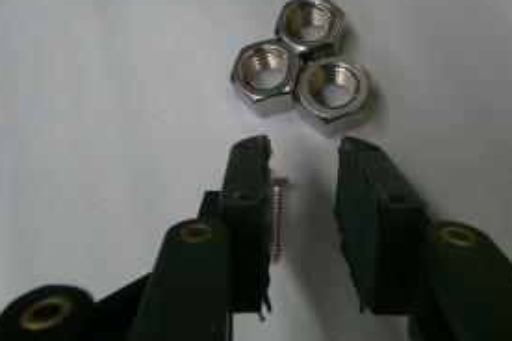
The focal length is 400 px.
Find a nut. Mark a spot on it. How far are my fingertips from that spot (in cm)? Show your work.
Where the fingertips would meet: at (295, 162), depth ~ 11.2 cm
Nut: at (332, 69), depth ~ 11.9 cm
Ahead = object depth - fingertip depth = 11.9 - 11.2 = 0.7 cm
Right of the fingertips ~ 1.2 cm
Down from the fingertips ~ -2.7 cm
Distance = sqrt(ahead**2 + right**2 + down**2) = sqrt(0.7**2 + 1.2**2 + (-2.7)**2) = 3.0 cm
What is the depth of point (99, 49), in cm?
15.2
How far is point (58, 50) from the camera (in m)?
0.155
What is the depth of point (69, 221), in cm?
12.9
